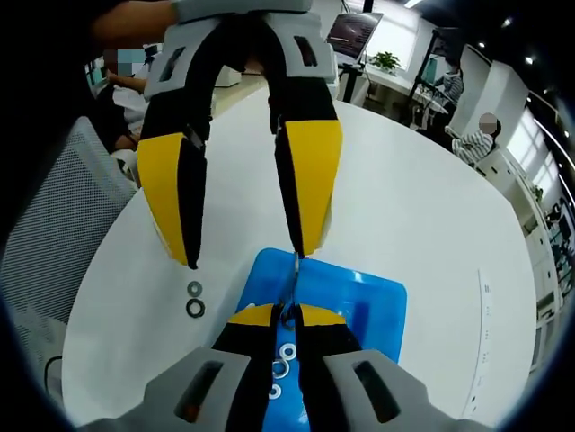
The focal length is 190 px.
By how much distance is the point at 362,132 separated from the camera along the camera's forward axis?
37.0cm

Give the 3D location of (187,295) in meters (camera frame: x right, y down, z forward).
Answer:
(-0.097, 0.072, 0.154)

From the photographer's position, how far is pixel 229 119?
34.3 cm

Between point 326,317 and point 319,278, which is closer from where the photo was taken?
point 326,317

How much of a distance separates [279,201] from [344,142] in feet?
0.648

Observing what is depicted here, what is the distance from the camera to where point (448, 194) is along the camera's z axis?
0.296 meters

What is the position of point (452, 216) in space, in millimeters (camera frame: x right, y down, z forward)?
(309, -7, 260)

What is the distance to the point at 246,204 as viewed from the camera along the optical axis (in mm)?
222

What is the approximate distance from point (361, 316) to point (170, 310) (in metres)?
0.184

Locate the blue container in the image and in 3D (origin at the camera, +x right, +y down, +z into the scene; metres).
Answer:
(368, 298), at (0.073, 0.071, 0.151)

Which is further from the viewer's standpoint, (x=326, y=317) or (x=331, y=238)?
(x=331, y=238)

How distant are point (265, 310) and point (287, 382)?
0.092m

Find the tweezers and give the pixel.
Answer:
[294, 283]

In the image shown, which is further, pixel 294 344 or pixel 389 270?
pixel 389 270

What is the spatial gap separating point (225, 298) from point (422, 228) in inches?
10.91

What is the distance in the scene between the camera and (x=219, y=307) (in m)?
0.153

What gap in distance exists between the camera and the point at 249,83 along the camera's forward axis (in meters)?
2.664

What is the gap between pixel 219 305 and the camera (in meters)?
0.154

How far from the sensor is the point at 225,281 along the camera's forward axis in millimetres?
168
